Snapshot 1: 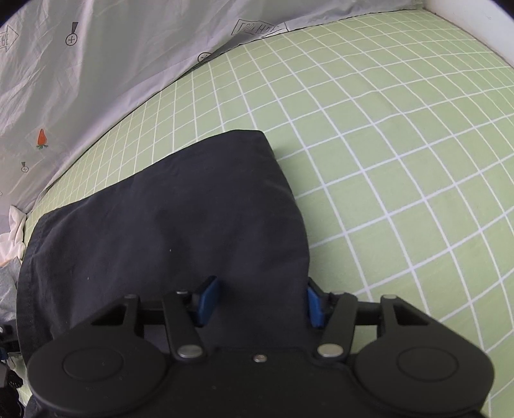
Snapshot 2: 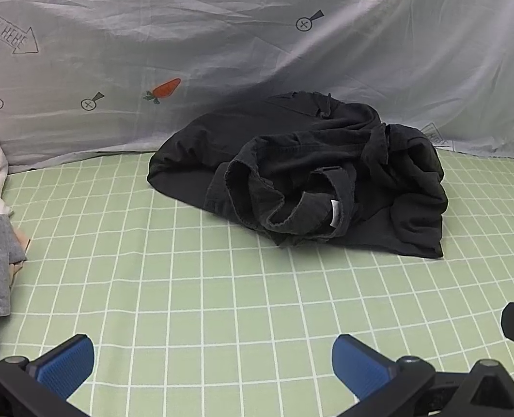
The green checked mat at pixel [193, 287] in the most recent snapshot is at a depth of 0.459 m.
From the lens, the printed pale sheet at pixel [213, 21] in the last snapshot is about 0.587 m away.
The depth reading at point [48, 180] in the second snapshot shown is 0.647 m.
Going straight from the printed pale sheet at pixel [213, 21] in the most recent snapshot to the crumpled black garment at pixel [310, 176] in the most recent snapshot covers 0.333 m.
